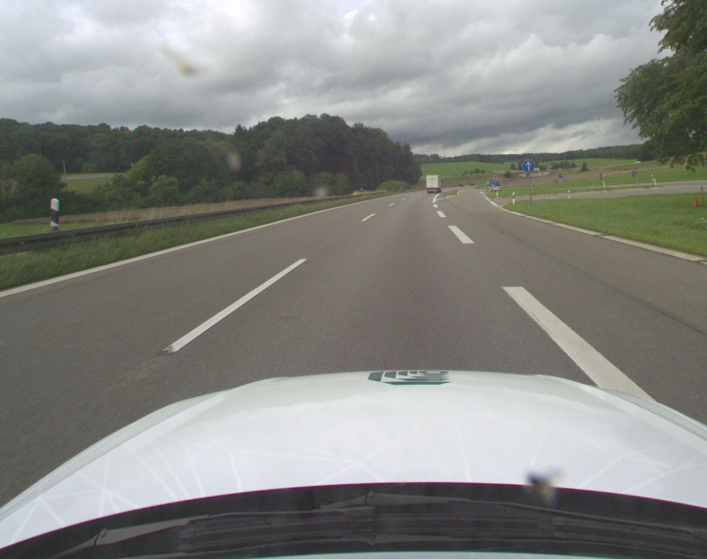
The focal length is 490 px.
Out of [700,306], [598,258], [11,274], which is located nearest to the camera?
[700,306]

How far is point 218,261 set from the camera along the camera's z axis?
10.7 metres

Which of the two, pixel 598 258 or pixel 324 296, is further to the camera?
pixel 598 258

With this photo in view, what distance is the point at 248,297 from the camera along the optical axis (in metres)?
7.10

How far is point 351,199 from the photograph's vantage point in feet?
156

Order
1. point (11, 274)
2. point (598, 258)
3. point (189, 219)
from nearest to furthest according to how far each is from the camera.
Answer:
point (11, 274), point (598, 258), point (189, 219)

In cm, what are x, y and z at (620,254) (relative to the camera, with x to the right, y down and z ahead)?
(560, -48, 985)

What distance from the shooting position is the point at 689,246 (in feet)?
32.5

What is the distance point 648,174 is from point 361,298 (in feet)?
273

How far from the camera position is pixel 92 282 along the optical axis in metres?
8.67

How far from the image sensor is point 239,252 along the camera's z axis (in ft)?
39.4

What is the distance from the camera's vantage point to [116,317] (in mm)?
6236

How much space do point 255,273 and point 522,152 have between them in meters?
23.7

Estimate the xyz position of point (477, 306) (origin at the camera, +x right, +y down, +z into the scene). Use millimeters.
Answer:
(1579, 321, 6227)

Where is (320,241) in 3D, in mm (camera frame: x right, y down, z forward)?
(-890, -1111, 14044)

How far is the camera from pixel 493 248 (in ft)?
37.8

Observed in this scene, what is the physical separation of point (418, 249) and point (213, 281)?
16.8ft

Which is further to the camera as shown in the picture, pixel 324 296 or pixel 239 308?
pixel 324 296

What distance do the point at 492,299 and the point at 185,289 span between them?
4.57m

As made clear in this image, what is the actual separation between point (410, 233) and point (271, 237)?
4.38 metres

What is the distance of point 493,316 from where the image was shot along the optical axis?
5711 millimetres

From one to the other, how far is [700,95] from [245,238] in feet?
62.2

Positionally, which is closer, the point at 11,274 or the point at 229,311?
the point at 229,311
